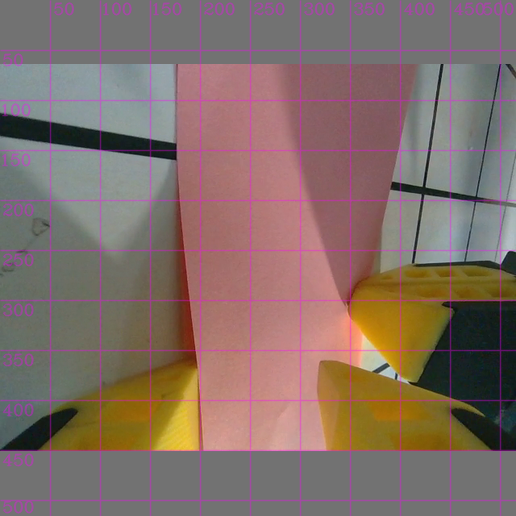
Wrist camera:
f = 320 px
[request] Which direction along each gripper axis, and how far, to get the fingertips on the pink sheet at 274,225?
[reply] 0.4 cm to the right, then 3.6 cm up, then 3.0 cm forward.
